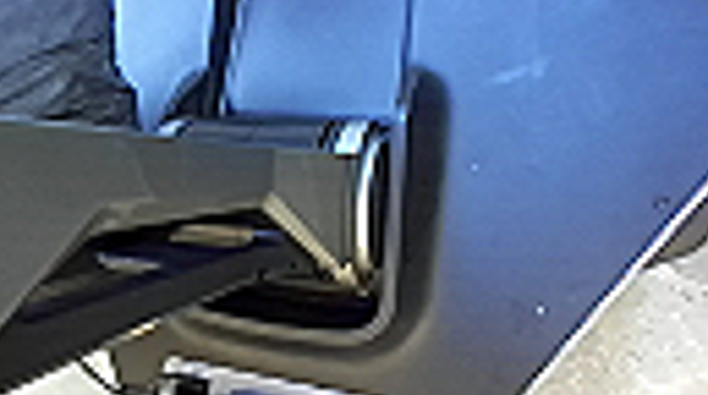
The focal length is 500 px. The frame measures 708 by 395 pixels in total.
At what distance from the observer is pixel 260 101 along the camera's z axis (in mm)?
483

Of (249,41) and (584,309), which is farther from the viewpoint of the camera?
(249,41)

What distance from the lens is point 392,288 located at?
1.216ft

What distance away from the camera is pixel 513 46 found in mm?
387

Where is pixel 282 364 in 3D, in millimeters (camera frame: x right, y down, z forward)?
(-61, 144, 417)

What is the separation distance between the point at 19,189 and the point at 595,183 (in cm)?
35.7

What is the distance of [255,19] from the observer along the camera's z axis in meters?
0.50

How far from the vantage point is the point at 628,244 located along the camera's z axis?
351mm

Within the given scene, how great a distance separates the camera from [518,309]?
36.9 cm

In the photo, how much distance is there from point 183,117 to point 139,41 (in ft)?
0.42

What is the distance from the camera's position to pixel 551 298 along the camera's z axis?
36.5cm

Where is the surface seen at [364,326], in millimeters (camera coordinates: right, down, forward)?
(8, 99, 376)

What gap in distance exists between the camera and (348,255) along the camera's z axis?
32.5cm

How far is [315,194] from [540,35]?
0.22m

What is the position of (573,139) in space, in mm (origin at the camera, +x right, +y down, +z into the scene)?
(159, -42, 374)

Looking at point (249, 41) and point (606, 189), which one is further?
point (249, 41)

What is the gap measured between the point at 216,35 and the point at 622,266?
15.94 inches

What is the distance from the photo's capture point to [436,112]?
0.39 metres

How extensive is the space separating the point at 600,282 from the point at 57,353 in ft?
1.10

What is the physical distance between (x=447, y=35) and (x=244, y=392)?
34.7 centimetres
